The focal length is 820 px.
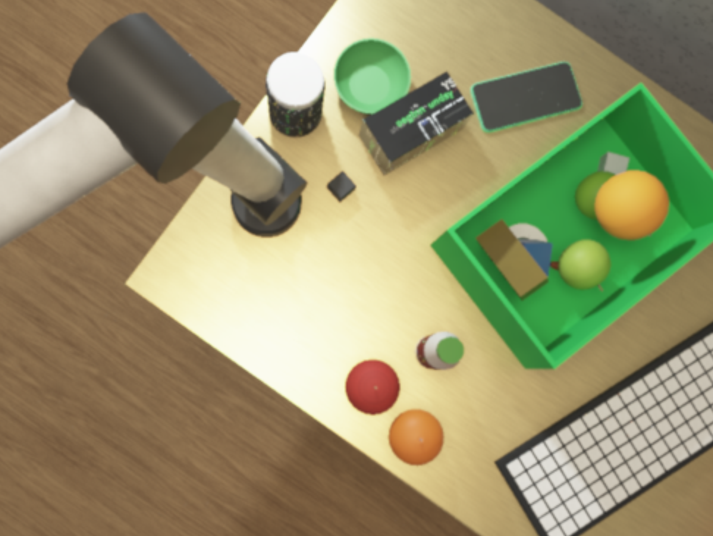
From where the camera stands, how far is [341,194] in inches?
40.55

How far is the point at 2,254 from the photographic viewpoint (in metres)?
1.816

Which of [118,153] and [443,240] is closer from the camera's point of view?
[118,153]

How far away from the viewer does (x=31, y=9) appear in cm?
188.8

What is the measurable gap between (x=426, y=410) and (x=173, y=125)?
0.666 meters

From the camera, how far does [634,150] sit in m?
1.082

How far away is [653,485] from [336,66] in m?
0.662

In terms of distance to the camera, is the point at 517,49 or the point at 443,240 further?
the point at 517,49

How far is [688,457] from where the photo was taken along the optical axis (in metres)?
1.038

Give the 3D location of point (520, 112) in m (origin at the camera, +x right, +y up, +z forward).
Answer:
(0.217, 0.206, 1.082)

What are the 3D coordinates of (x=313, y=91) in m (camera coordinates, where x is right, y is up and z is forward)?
(-0.050, 0.204, 0.942)

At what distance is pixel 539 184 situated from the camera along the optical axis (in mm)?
1077

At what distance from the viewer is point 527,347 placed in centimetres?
97.0

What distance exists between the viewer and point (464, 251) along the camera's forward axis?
93.8 cm

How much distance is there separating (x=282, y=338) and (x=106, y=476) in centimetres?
94.6

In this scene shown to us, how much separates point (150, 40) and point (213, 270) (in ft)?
1.943
